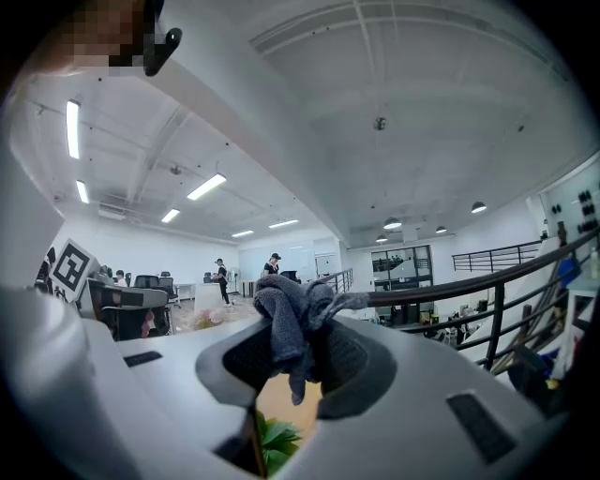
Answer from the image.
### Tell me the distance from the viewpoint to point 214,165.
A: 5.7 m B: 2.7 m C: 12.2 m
B

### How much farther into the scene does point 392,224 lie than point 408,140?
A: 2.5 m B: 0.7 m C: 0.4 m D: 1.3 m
D

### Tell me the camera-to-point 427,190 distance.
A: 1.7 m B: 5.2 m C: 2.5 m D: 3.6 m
D

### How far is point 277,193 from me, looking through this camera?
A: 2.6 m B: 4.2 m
B

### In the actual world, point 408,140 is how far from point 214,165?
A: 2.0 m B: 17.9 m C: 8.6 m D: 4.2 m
D

